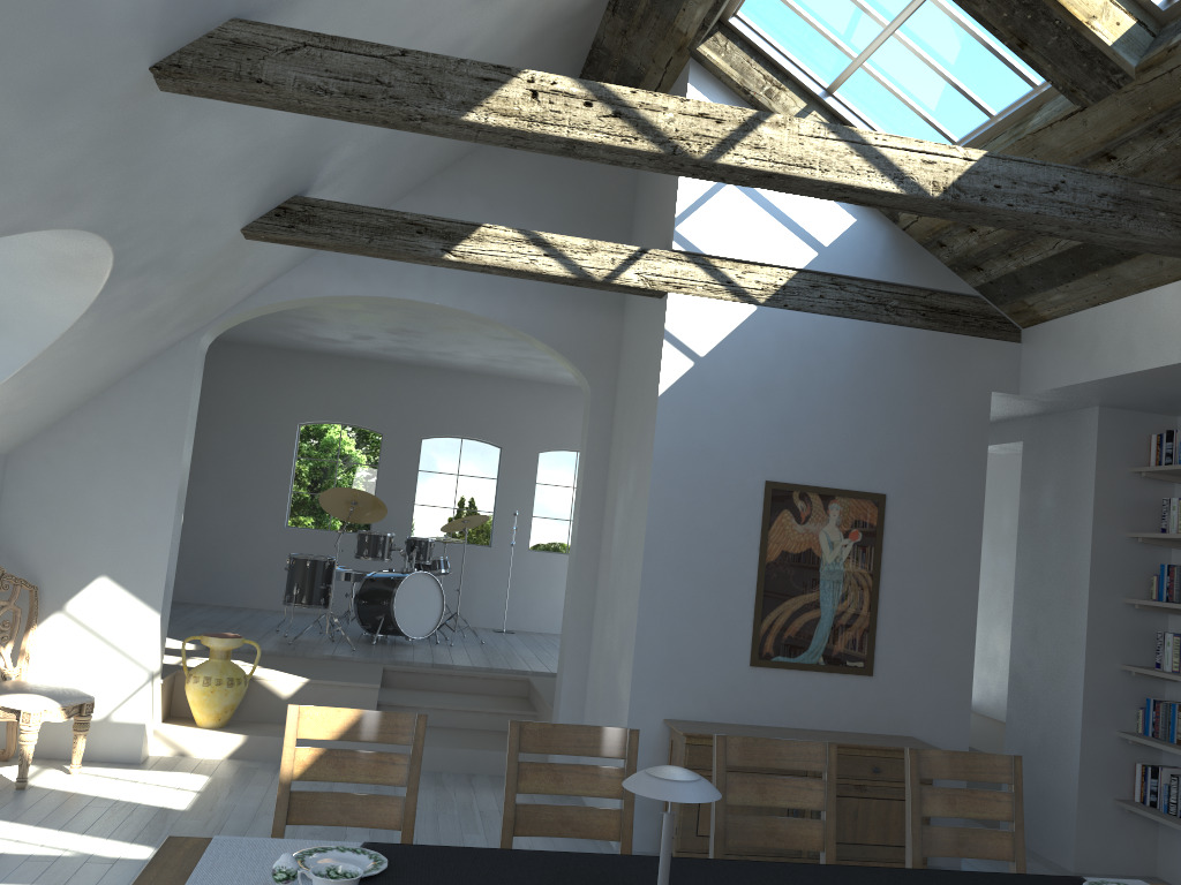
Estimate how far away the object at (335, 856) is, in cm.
265.8
